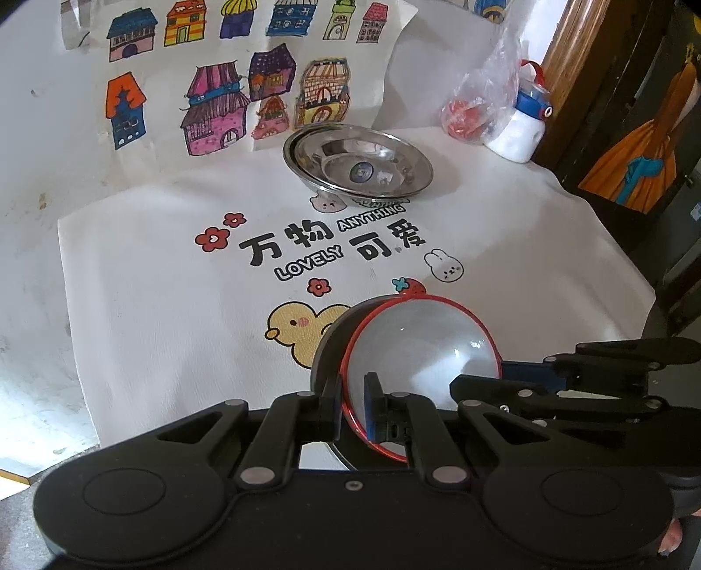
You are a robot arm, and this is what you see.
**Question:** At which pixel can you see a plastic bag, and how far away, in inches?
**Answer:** (478, 110), 17.1 in

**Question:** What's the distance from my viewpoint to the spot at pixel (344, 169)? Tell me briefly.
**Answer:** Somewhere near 14.0 in.

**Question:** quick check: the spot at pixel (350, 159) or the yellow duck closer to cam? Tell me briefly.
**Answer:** The nearer one is the yellow duck.

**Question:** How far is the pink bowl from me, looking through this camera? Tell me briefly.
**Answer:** The camera can't see the pink bowl from here.

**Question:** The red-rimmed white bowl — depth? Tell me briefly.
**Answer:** 7.0 in.

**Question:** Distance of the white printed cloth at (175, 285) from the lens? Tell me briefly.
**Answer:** 9.3 in.

